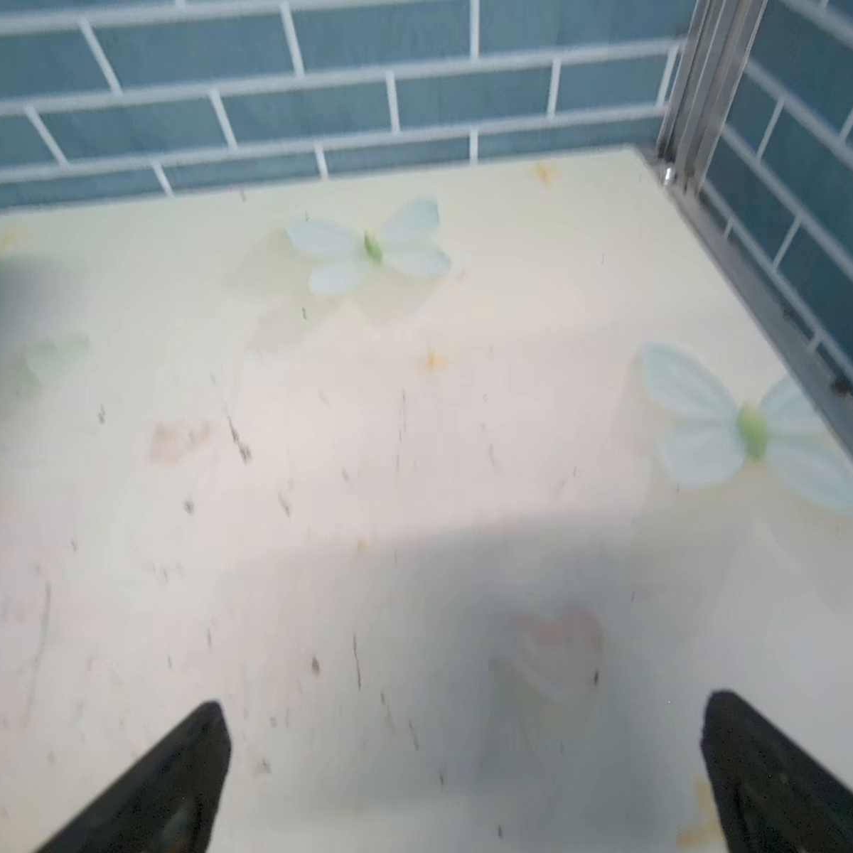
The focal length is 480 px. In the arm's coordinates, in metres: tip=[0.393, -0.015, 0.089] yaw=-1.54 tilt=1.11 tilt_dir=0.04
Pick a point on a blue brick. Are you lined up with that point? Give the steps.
Blue brick: pixel (356, 37)
Going straight down, the gripper lands at: (464, 765)
Error right in the picture ≈ -0.065 m
Error up in the picture ≈ 0.393 m
Picture right, in the arm's axes = (cos(yaw), sin(yaw)) = (cos(-1.54), sin(-1.54)) = (0.031, -1.000)
Picture up, in the arm's axes = (-sin(yaw), cos(yaw)) = (1.000, 0.031)
Move = error right * picture right + error up * picture up = -0.065 * (0.031, -1.000) + 0.393 * (1.000, 0.031) = (0.391, 0.077) m
Target = tip + move = (0.393, -0.015) + (0.391, 0.077) = (0.784, 0.062) m
Length of the move = sqrt(0.391^2 + 0.077^2) = 0.399 m
Lined up (within 0.02 m)? 0.399 >= 0.02, so no
